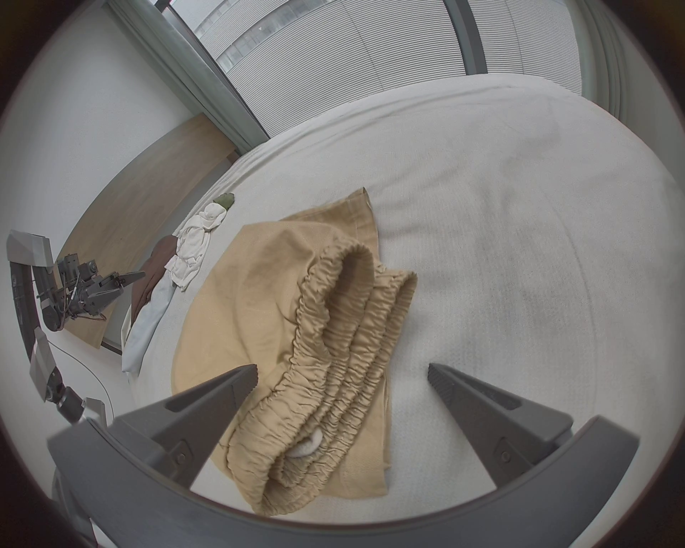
Estimate, in the real 3D scene, the distance from the point at (333, 267) to the point at (439, 312). In inches, please. Digits only. 2.7
Which sits in front relative to the camera, the point at (434, 247) or the point at (307, 141)? point at (434, 247)
Tell me if the point at (343, 109) is nearer to the camera than 12 in. no
the camera and the point at (433, 309) less than 3 in apart? no
What distance separates the point at (439, 312) from the camera? In inches, please. Digits only. 4.1
The point at (333, 267) or the point at (206, 247): which one is farther away from the camera? point at (206, 247)
